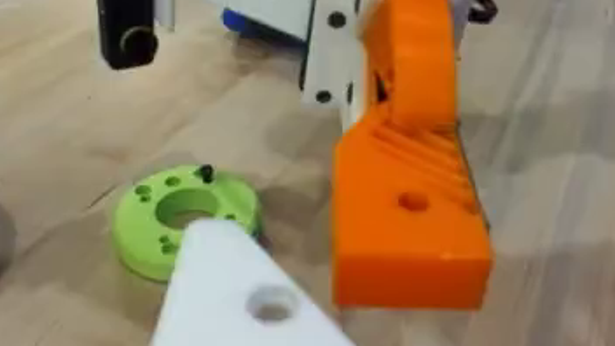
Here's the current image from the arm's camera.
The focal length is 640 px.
From the camera, how far is the point at (177, 60), in m? Reply in plain English. 0.58 m, roughly.
From the camera, how far is the point at (208, 294), in m? Reply in plain English. 0.13 m, roughly.
From the camera, how far is the point at (509, 135), in m? Reply in plain English. 0.49 m, roughly.
